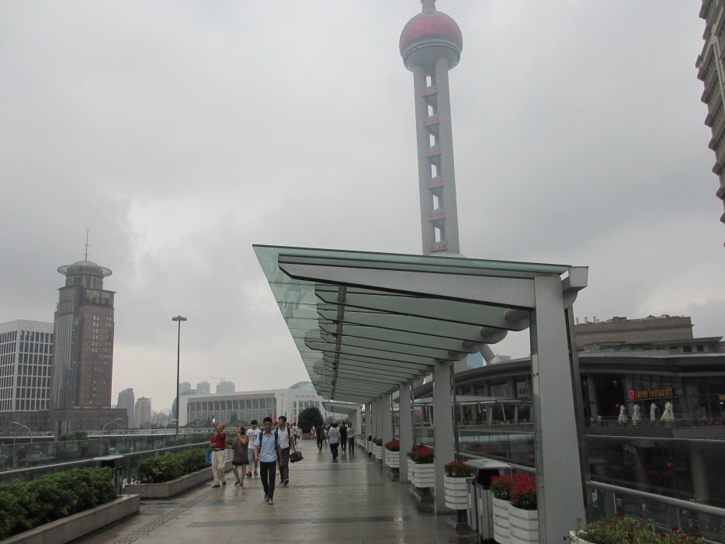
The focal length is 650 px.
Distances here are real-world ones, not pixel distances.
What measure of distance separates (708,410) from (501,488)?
54623mm

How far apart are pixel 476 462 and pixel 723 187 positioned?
70.2m

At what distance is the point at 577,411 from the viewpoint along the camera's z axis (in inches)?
231

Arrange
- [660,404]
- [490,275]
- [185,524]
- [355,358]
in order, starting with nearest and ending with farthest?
1. [490,275]
2. [185,524]
3. [355,358]
4. [660,404]

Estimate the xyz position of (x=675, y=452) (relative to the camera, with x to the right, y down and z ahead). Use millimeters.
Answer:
(3078, 1770, 6379)

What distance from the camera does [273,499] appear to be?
12.8 m

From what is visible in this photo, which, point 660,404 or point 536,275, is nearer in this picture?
point 536,275

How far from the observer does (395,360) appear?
11812 mm

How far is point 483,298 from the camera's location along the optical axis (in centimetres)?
602

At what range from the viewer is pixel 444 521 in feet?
31.7

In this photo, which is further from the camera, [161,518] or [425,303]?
[161,518]

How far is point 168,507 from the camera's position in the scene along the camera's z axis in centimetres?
1193

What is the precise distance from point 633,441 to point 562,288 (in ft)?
7.00

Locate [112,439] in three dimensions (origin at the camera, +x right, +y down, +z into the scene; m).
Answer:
(-5.38, 3.60, 13.82)

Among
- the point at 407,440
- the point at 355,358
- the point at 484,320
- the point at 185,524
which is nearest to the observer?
the point at 484,320

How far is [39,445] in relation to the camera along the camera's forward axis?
34.4 ft

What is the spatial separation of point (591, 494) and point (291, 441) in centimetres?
1220

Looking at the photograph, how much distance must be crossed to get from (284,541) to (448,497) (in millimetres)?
2279

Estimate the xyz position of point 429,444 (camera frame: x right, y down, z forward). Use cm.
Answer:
(177, 454, 1702)

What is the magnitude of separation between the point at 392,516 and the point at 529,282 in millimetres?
5646

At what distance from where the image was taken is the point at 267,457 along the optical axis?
1230cm

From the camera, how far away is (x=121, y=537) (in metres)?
8.81

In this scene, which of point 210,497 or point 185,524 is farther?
point 210,497
